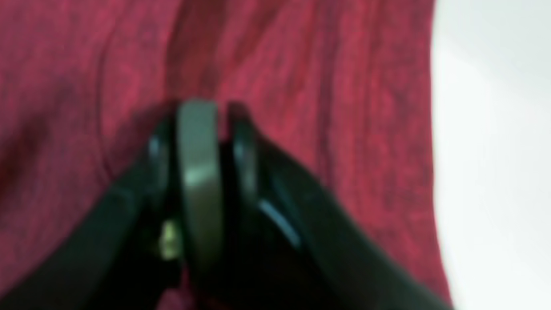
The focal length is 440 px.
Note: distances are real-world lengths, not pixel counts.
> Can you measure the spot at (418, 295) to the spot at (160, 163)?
around 55 millimeters
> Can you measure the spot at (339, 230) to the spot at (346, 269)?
around 10 millimeters
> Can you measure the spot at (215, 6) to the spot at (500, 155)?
around 83 millimeters
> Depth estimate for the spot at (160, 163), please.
around 92 millimeters
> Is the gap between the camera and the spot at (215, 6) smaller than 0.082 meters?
no
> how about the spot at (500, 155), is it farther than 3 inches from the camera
yes
